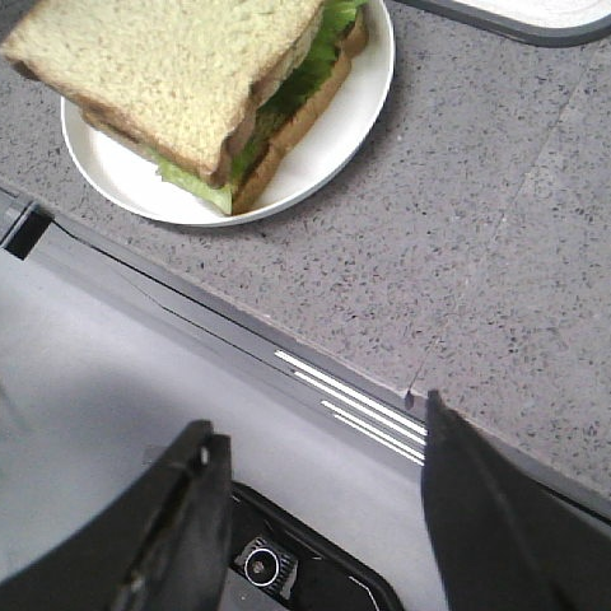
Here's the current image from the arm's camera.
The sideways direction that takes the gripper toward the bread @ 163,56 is left.
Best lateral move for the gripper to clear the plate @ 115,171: right.
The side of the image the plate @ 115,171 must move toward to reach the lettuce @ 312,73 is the right.
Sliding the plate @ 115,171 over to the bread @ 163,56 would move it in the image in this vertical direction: up.
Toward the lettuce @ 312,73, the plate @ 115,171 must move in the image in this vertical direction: up.
